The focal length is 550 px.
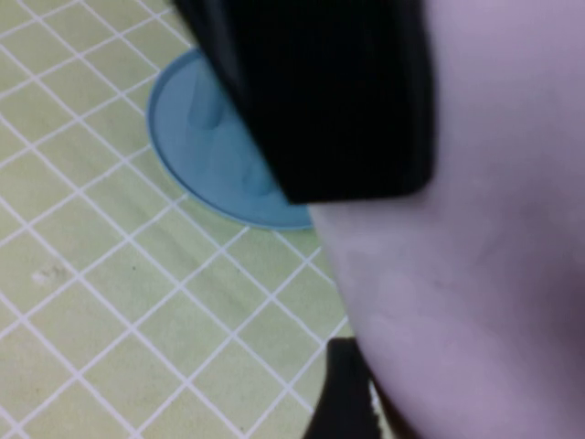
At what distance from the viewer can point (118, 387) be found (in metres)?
0.350

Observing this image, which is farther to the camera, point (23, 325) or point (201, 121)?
point (201, 121)

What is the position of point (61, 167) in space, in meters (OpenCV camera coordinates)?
(-0.167, -0.045, 0.415)

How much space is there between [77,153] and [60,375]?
0.556 ft

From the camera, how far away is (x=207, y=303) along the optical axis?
392 mm

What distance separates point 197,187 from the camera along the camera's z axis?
1.420ft

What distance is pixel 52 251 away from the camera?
1.251 feet

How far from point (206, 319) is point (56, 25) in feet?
0.966

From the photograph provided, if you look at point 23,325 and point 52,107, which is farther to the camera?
point 52,107

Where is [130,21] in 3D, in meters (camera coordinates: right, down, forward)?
(-0.142, -0.188, 0.507)

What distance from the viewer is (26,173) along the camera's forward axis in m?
0.405

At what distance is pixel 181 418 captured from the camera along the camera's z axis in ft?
1.149

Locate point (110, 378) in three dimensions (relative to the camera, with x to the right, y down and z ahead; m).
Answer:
(-0.111, 0.095, 0.351)

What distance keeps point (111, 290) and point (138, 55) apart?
0.225 m

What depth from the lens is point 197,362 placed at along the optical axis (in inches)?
14.55

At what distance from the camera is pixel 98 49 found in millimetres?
481

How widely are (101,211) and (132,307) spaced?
0.258 ft

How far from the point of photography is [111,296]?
0.376 m

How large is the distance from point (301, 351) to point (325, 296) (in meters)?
0.049

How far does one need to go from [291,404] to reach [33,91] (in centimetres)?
31.2

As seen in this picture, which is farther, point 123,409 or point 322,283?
point 322,283
